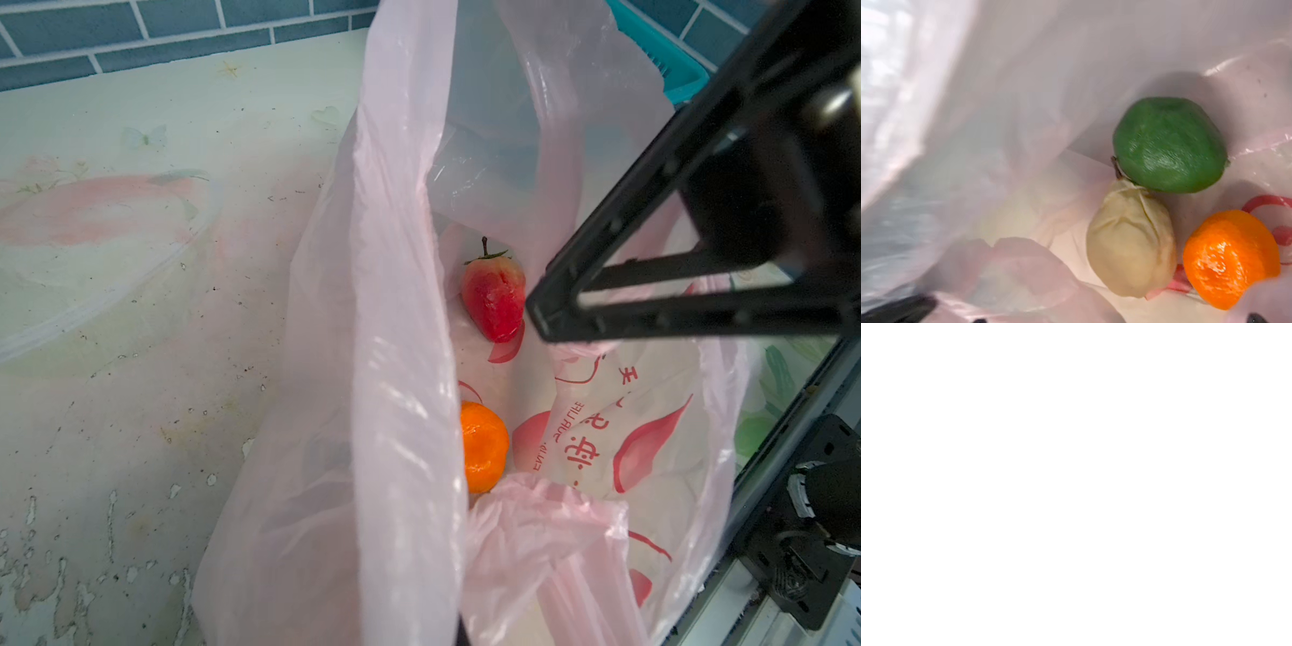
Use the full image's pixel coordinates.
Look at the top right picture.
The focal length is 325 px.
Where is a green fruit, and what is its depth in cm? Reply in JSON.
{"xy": [1170, 145], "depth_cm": 22.3}
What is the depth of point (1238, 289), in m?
0.195
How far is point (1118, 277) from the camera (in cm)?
22.9
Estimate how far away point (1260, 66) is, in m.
0.235
